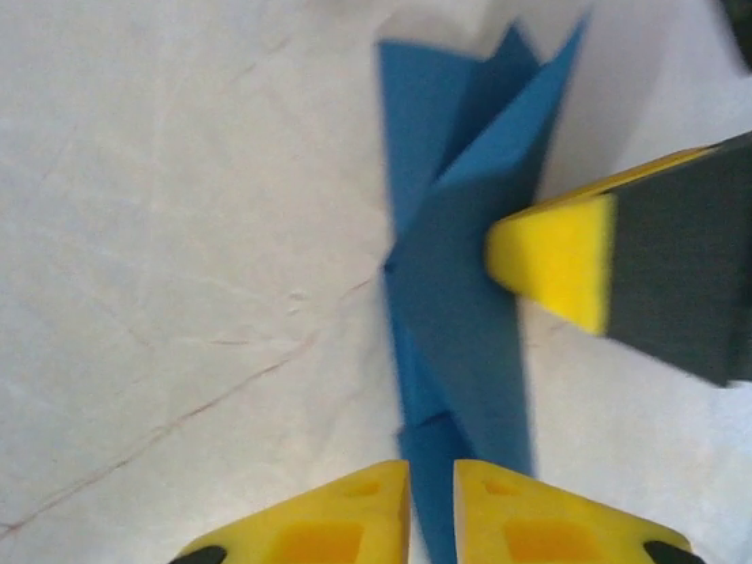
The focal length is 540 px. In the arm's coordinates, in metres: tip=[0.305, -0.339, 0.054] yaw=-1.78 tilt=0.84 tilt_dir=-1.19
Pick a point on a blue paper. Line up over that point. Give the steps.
Blue paper: pixel (469, 121)
Where the gripper would land: (315, 439)
Offset right in the picture ≈ 0.047 m
Offset up in the picture ≈ 0.078 m
Picture right, in the arm's axes = (cos(yaw), sin(yaw)) = (cos(-1.78), sin(-1.78)) = (-0.208, -0.978)
Picture up, in the arm's axes = (-sin(yaw), cos(yaw)) = (0.978, -0.208)
Move = offset right × picture right + offset up × picture up = 0.047 × (-0.208, -0.978) + 0.078 × (0.978, -0.208) = (0.067, -0.062) m
Goal = tip + move = (0.305, -0.339) + (0.067, -0.062) = (0.372, -0.401) m
Length of the move = √(0.067² + (-0.062)²) = 0.091 m
Lined up to begin with (within 0.02 m)? 0.091 ≥ 0.02, so no
